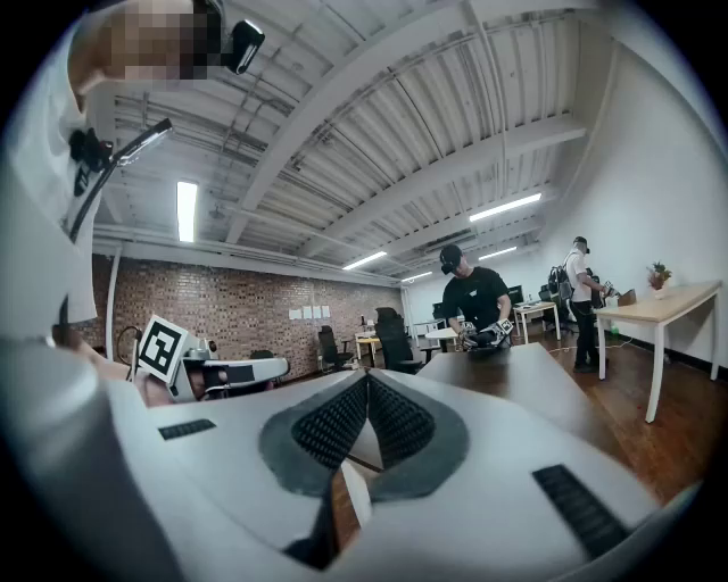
1. Could you estimate how far pixel (233, 148) is from the camera? Tell me briefly.
Relative to the camera, pixel (233, 148) sits at a depth of 126 centimeters.
2. Could you tell me how far apart pixel (306, 288) and pixel (317, 356) really are? Tell me briefly.
Measured in 3D, the distance from pixel (306, 288) to pixel (317, 356) is 170 centimeters.
3. How far from the camera would you say pixel (306, 288) is? Tell me briefly.
Measured from the camera, pixel (306, 288) is 415 centimeters away.
4. Is pixel (325, 252) nearer the camera than pixel (249, 283), or is it the reverse? Tell me briefly.
Pixel (325, 252) and pixel (249, 283) differ in depth, and the closer of them is pixel (249, 283).
